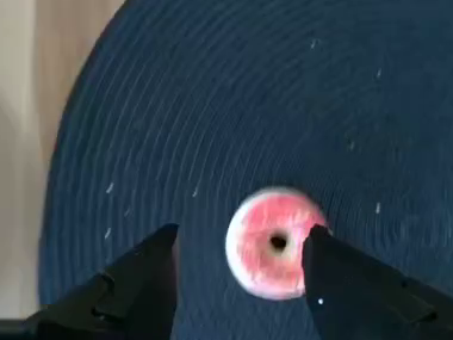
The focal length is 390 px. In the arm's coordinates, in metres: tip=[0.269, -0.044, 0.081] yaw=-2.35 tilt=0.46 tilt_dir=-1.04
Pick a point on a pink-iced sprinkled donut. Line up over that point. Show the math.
Pink-iced sprinkled donut: pixel (277, 216)
Where the gripper would land: (224, 237)
Error right in the image ≈ 0.021 m
Error up in the image ≈ 0.008 m
Image right, in the arm's axes = (cos(yaw), sin(yaw)) = (cos(-2.35), sin(-2.35)) = (-0.703, -0.711)
Image up, in the arm's axes = (-sin(yaw), cos(yaw)) = (0.711, -0.703)
Move = error right × image right + error up × image up = 0.021 × (-0.703, -0.711) + 0.008 × (0.711, -0.703) = (-0.009, -0.021) m
New position = tip + move = (0.269, -0.044) + (-0.009, -0.021) = (0.260, -0.065) m
Length of the move = √((-0.009)² + (-0.021)²) = 0.023 m
Lined up before moving (within 0.02 m)? 0.023 ≥ 0.02, so no
